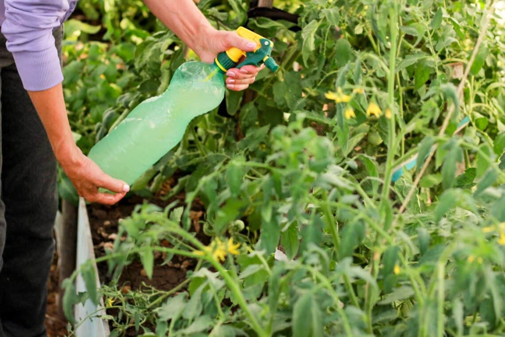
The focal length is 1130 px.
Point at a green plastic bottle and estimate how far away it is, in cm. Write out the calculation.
Location: (172, 112)
Opposite edges: (102, 170), (263, 38)
Apparent size = sqrt((263 - 102)**2 + (170 - 38)**2) = 208 px
Physical size ~ 35.5 cm
Distance = focal length * physical size / apparent size = 1130 * 35.5 / 208 = 192.9 cm
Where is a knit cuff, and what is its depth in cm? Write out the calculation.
Location: (39, 68)
Opposite edges: (14, 60), (62, 75)
Apparent size = sqrt((62 - 14)**2 + (75 - 60)**2) = 50 px
Physical size ~ 7.6 cm
Distance = focal length * physical size / apparent size = 1130 * 7.6 / 50 = 171.8 cm
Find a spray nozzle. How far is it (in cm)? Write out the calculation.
Location: (249, 56)
Opposite edges: (214, 60), (273, 48)
Apparent size = sqrt((273 - 214)**2 + (60 - 48)**2) = 60 px
Physical size ~ 9.6 cm
Distance = focal length * physical size / apparent size = 1130 * 9.6 / 60 = 180.8 cm
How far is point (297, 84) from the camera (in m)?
2.145
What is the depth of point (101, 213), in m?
2.510
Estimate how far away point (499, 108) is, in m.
2.156
